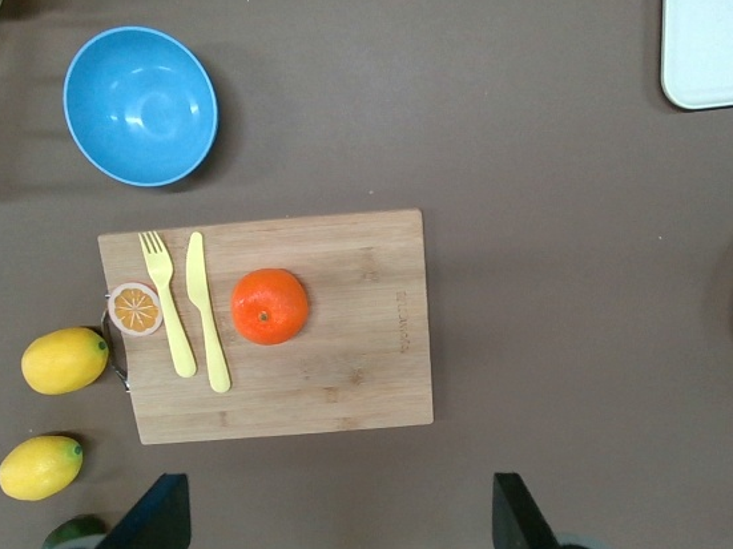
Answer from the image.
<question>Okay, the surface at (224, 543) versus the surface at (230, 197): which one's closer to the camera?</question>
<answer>Of the two, the surface at (224, 543) and the surface at (230, 197), the one nearest the camera is the surface at (230, 197).</answer>
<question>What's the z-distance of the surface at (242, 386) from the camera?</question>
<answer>In camera coordinates, the surface at (242, 386) has a depth of 0.560 m.</answer>
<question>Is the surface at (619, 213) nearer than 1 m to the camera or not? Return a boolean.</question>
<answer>True</answer>
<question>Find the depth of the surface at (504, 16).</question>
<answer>From the viewpoint of this photo, the surface at (504, 16) is 0.494 m away.</answer>
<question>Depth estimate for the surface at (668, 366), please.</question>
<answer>The depth of the surface at (668, 366) is 0.564 m.</answer>
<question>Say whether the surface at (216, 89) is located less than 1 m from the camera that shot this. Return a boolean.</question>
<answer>True</answer>
